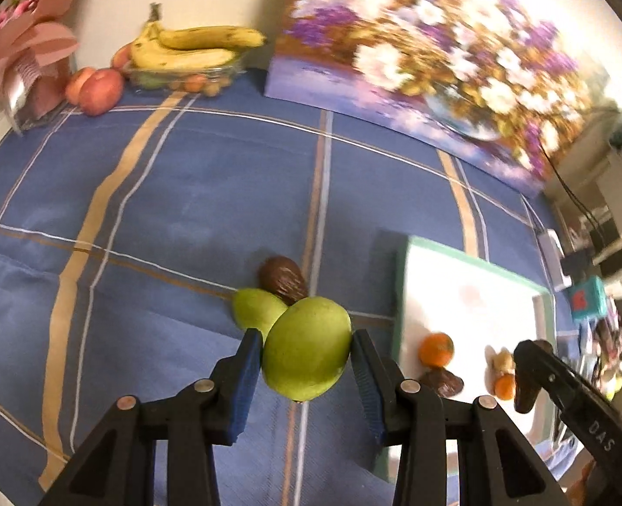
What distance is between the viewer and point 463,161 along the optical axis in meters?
0.403

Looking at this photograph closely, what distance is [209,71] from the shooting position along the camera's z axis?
0.934 feet

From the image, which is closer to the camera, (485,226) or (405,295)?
(405,295)

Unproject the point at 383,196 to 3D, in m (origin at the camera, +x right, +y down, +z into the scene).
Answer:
(0.086, -0.067, 0.299)

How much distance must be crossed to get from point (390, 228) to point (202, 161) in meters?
0.219

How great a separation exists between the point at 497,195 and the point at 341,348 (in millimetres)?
458

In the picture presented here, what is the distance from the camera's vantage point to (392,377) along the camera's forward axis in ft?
0.256

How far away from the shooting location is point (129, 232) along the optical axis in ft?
0.687

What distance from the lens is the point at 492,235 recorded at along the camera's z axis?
0.328 meters

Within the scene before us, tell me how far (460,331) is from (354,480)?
0.186m

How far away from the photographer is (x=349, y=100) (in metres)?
0.346

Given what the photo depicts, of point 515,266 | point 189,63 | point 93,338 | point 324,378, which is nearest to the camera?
point 324,378

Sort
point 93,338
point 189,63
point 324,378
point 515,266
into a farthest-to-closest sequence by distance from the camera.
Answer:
point 515,266 → point 189,63 → point 93,338 → point 324,378

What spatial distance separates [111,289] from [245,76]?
0.382 metres

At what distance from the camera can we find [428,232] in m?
0.292

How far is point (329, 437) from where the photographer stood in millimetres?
178

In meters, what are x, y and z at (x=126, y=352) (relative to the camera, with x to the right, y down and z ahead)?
(-0.149, 0.079, 0.167)

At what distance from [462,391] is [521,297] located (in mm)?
191

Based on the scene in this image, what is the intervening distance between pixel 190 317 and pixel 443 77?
1.446 feet

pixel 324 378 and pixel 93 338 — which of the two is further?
pixel 93 338

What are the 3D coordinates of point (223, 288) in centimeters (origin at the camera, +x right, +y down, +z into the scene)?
(-7.3, 2.9, 21.3)

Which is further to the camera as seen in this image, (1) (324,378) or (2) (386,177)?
(2) (386,177)

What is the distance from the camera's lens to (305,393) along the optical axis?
0.100m
